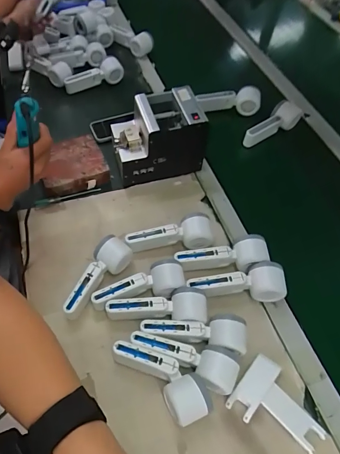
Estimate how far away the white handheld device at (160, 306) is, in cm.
59.8
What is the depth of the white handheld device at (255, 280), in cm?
61.0
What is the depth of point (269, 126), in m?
0.824
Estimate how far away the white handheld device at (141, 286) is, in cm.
62.7
